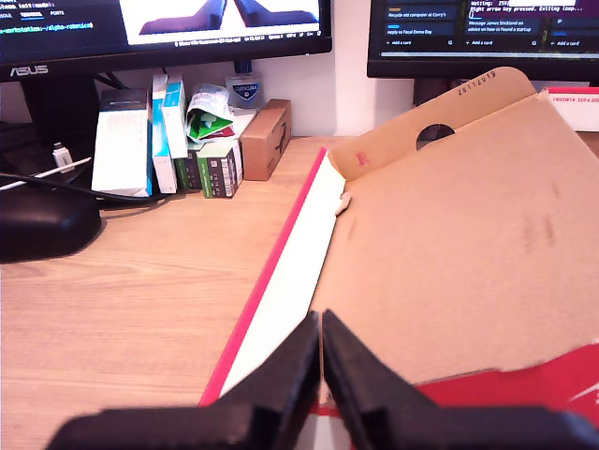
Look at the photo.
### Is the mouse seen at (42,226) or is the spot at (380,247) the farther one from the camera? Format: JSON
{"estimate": "mouse seen at (42,226)"}

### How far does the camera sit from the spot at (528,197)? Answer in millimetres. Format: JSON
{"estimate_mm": 263}

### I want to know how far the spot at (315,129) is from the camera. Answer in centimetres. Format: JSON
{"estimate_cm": 62.8}

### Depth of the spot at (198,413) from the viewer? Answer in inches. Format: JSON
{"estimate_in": 2.3}

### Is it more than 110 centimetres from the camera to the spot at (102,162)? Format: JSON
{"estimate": false}

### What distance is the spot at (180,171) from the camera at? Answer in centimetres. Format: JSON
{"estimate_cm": 45.8}

